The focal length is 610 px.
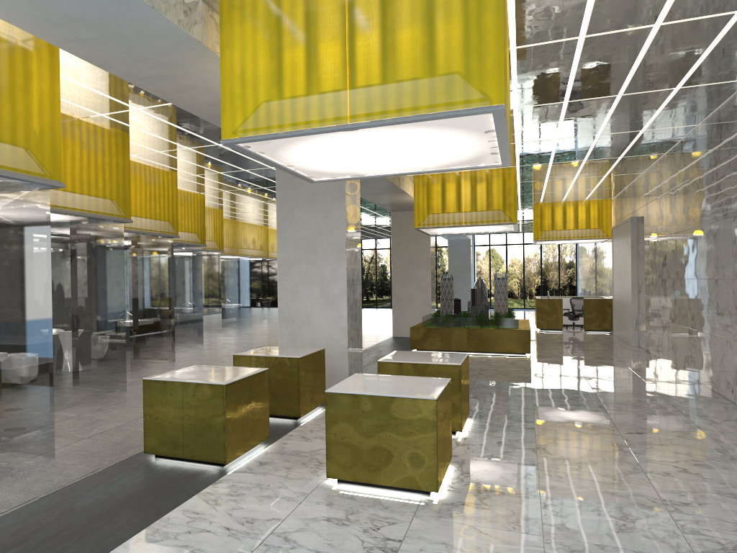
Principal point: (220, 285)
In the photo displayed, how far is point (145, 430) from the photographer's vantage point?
8.56 m

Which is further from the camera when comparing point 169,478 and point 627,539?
point 169,478

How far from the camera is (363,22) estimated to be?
6552mm

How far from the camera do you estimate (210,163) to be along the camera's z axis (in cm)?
1784

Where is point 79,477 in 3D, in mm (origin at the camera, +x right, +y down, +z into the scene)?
(-1794, 2450, 7847)

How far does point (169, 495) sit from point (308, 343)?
7241mm

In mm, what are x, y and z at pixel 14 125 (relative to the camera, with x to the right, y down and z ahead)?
(-2650, -2081, 7982)

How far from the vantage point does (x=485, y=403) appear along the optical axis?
12153mm

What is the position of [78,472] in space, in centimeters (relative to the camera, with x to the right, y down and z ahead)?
(-185, 245, 805)

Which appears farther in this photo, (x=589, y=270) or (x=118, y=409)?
(x=589, y=270)

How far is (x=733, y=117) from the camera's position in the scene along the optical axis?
38.4ft

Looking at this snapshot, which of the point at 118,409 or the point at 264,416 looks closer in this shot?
the point at 264,416

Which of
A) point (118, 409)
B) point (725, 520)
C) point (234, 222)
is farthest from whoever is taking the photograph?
point (234, 222)

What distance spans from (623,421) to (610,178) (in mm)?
14194

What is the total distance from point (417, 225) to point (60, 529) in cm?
1690

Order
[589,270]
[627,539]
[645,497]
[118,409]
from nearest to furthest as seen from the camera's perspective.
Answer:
1. [627,539]
2. [645,497]
3. [118,409]
4. [589,270]

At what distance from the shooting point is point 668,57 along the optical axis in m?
9.63

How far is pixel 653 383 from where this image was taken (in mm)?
14171

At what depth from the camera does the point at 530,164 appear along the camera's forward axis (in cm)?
1860

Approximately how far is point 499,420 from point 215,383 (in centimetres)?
567

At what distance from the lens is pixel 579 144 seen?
15.8 meters

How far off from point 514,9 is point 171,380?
6618mm

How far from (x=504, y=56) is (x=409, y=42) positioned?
0.96 m
